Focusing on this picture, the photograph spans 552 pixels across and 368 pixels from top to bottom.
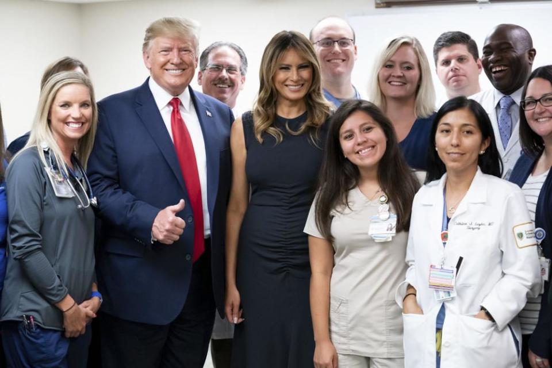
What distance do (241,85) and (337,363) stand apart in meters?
2.38

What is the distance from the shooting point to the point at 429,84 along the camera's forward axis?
3.21 metres

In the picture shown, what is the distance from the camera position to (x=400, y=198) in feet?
8.18

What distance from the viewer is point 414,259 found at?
7.76ft

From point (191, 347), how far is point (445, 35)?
2.73 meters

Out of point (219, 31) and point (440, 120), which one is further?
point (219, 31)

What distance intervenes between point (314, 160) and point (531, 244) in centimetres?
95

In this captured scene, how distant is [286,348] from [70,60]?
2.11m

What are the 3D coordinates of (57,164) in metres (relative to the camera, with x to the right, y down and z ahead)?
(-0.89, -0.08, 2.54)

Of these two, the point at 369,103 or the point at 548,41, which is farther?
the point at 548,41

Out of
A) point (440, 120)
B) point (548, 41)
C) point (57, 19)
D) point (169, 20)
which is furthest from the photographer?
point (57, 19)

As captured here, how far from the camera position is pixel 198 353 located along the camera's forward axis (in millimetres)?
2947

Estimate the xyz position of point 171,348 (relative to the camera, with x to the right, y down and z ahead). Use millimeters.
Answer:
(-487, 761, 2910)

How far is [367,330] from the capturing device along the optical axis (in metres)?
2.44

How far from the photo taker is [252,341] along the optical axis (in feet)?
8.97

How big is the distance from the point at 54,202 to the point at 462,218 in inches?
61.8

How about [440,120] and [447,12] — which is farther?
[447,12]

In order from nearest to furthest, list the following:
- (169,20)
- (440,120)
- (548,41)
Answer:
1. (440,120)
2. (169,20)
3. (548,41)

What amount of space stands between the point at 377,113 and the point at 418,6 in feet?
13.8

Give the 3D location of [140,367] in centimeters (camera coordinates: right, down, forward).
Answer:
(-61, 82, 280)

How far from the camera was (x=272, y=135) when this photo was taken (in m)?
2.76

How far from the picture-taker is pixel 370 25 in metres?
6.51

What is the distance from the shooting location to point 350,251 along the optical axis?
2508 mm
